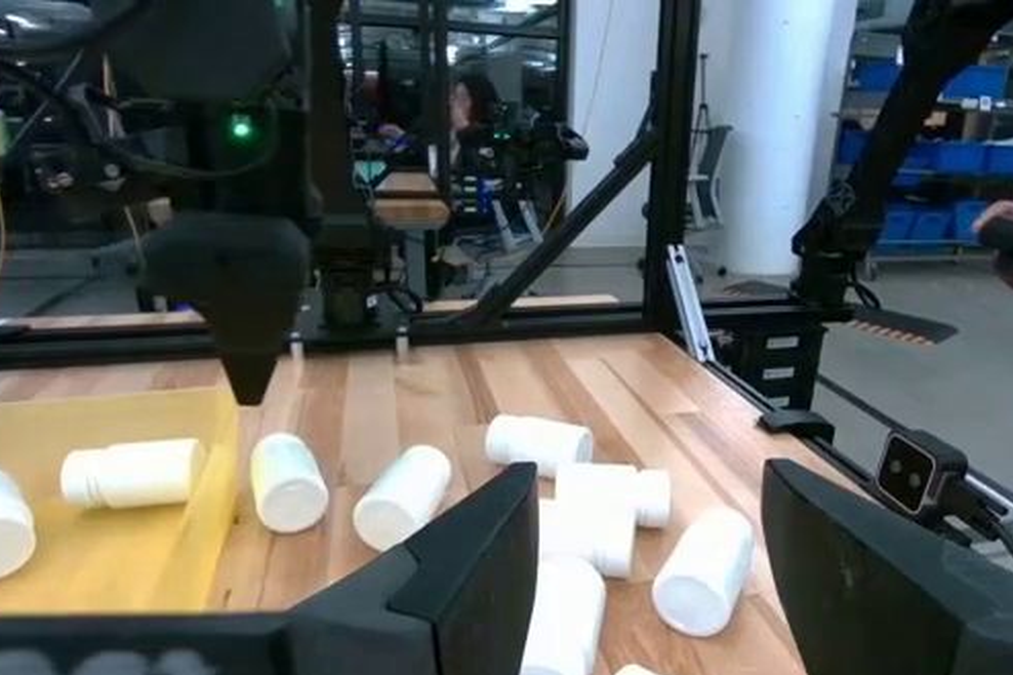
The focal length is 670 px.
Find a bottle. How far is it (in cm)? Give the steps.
Pixel: (126, 474)
Edges: (130, 443), (135, 506)
Size in pixels = sqrt((135 - 130)^2 + (506 - 443)^2) = 63 px
True size: about 4.0 cm
Distance from the camera = focal length * true size / size in pixels = 670 * 4.0 / 63 = 42.5 cm
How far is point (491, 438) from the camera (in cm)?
47.9
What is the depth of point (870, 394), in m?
2.59
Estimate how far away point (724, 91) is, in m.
3.54
